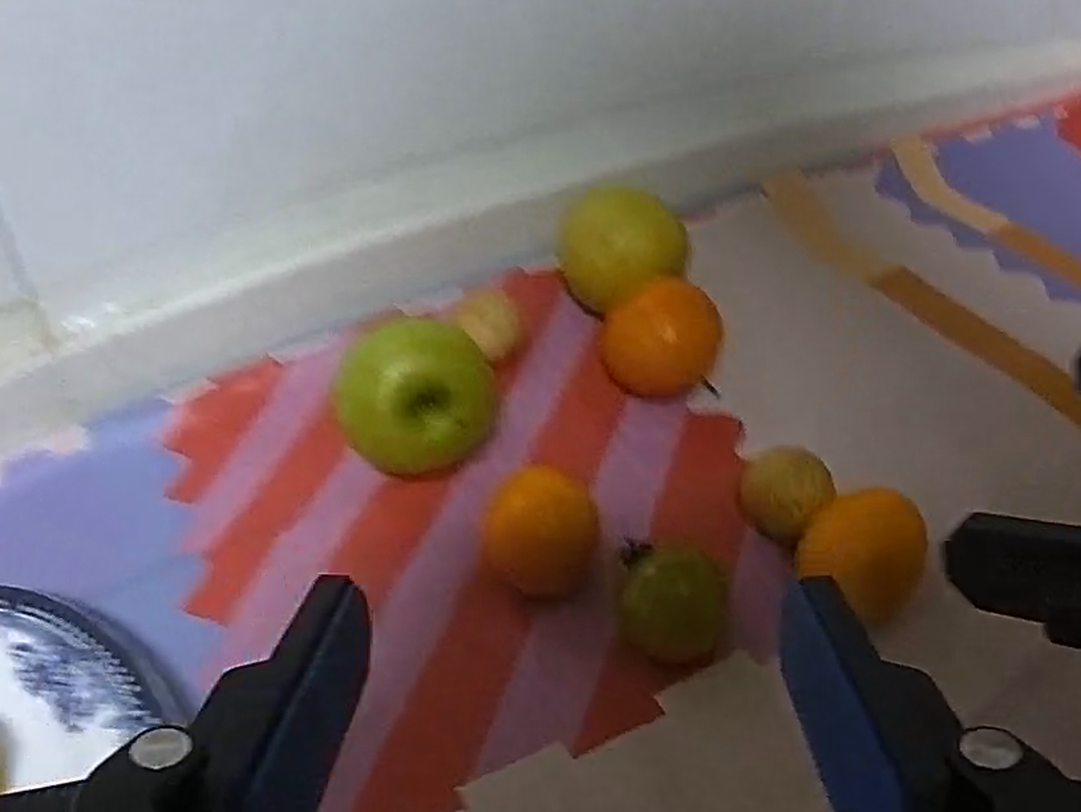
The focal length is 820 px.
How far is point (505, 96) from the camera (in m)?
0.307
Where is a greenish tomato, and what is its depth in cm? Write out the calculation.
Location: (671, 602)
Edge pixels: (615, 609), (729, 605)
Size in pixels = √((729 - 615)² + (609 - 605)²) = 114 px
True size ≈ 2.8 cm
Distance from the camera = focal length · true size / size in pixels = 820 · 2.8 / 114 = 20.1 cm
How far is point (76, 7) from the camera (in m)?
0.211
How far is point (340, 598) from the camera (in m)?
0.106
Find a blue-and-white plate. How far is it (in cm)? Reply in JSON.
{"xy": [77, 661], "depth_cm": 18.5}
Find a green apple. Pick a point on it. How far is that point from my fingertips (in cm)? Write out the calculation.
Where the fingertips would meet: pixel (573, 593), depth ≈ 13.1 cm
Green apple: pixel (412, 394), depth ≈ 23.2 cm
Ahead = object depth - fingertip depth = 23.2 - 13.1 = 10.1 cm
Right of the fingertips ≈ -4.7 cm
Down from the fingertips ≈ -3.1 cm
Total distance = √(ahead² + right² + down²) = √(10.1² + (-4.7)² + (-3.1)²) = 11.6 cm
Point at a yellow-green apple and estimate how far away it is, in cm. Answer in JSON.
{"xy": [620, 247], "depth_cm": 28.9}
